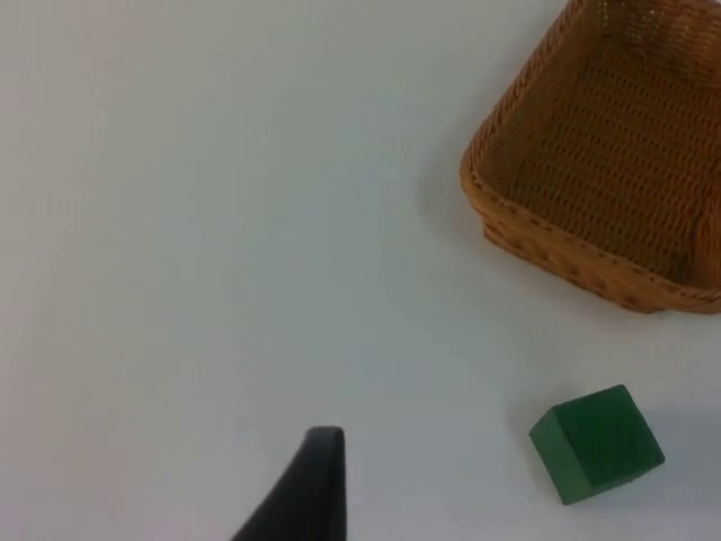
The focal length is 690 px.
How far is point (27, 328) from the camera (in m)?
0.45
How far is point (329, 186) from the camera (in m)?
0.52
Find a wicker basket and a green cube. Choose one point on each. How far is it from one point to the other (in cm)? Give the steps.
Wicker basket: at (507, 203), depth ≈ 44.4 cm
Green cube: at (597, 443), depth ≈ 38.5 cm
Offset in the image plane ≈ 14.5 cm
Depth offset = 44.4 - 38.5 = 5.9 cm
Straight-line distance = √(offset in the image plane² + depth offset²) = √(14.5² + 5.9²) = 15.7 cm
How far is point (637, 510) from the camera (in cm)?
41.9
